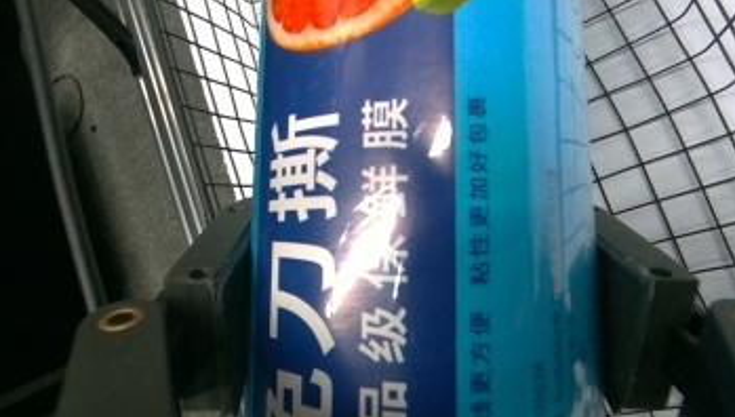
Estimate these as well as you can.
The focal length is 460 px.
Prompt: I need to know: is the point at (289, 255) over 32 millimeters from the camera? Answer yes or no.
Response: yes

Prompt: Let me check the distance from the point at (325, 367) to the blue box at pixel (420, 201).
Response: ~2.6 centimeters

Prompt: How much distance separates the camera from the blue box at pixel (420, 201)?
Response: ~6.0 centimeters

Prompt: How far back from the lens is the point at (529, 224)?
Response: ~6.1 centimeters

